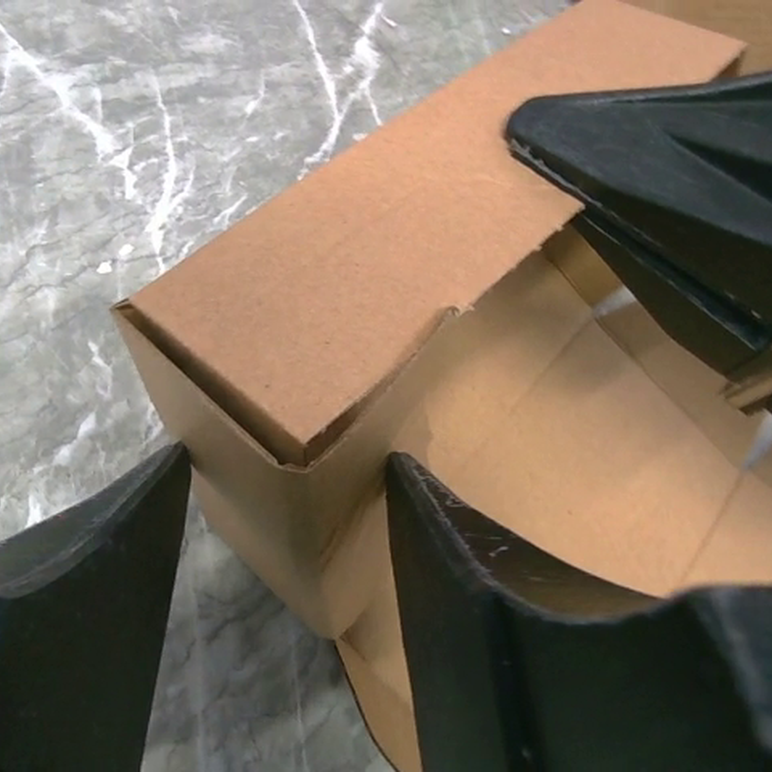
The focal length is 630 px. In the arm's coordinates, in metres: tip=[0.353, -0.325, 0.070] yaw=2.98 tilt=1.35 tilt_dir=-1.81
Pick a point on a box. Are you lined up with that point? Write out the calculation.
Box: at (314, 306)
Going straight down, the gripper lands at: (286, 464)
Gap right in the image ≈ -0.008 m, ignoring height (the point only appears right of the landing spot because of the viewpoint)
Gap up in the image ≈ 0.019 m
Image right, in the arm's axes = (cos(yaw), sin(yaw)) = (cos(2.98), sin(2.98)) = (-0.987, 0.161)
Image up, in the arm's axes = (-sin(yaw), cos(yaw)) = (-0.161, -0.987)
Move = gap right · image right + gap up · image up = -0.008 · (-0.987, 0.161) + 0.019 · (-0.161, -0.987) = (0.005, -0.020) m
New position = tip + move = (0.353, -0.325) + (0.005, -0.020) = (0.358, -0.345) m
Length of the move = √(0.005² + (-0.020)²) = 0.021 m
Lined up (within 0.02 m)? 0.021 ≥ 0.02, so no
